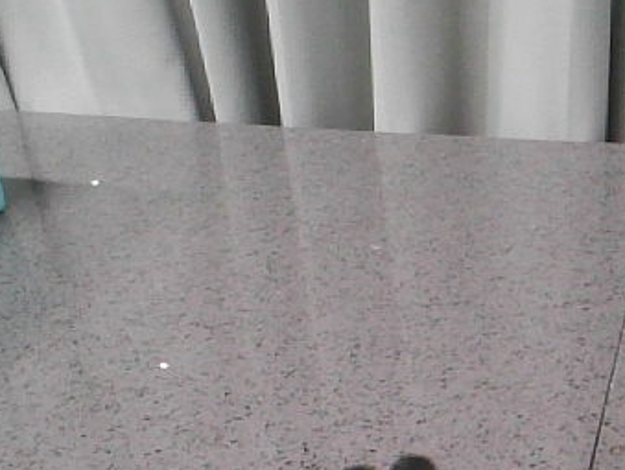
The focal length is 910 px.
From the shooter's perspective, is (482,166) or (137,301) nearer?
(137,301)

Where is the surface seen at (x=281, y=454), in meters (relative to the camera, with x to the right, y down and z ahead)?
(-0.014, 0.094, 0.388)

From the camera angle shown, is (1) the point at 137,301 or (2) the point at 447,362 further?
(1) the point at 137,301

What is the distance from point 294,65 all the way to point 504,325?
37.7 cm

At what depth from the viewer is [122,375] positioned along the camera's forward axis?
1.507ft

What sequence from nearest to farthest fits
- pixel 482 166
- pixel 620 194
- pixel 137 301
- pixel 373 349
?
pixel 373 349 → pixel 137 301 → pixel 620 194 → pixel 482 166

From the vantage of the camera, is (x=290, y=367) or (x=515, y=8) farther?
(x=515, y=8)

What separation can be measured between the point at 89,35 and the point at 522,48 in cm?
37.9

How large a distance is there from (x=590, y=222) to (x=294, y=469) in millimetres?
273

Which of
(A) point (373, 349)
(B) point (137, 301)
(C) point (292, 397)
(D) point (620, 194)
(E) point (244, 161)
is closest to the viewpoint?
(C) point (292, 397)

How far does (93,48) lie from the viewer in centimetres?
82.3

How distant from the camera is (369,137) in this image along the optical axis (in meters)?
0.730

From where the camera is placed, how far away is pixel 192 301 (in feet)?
1.706

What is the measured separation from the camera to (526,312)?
0.468 metres

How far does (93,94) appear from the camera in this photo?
84.7 cm

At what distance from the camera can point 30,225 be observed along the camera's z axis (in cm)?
64.1

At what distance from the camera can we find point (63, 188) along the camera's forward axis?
0.694 metres

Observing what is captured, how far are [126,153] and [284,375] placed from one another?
0.361 metres

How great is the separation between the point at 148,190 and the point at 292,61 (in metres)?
0.177

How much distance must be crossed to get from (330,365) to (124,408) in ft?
0.327

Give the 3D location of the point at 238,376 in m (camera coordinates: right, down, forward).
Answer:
(-0.036, 0.070, 0.446)

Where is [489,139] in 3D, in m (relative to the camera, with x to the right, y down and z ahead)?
(0.137, -0.074, 0.698)

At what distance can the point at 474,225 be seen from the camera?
568 millimetres
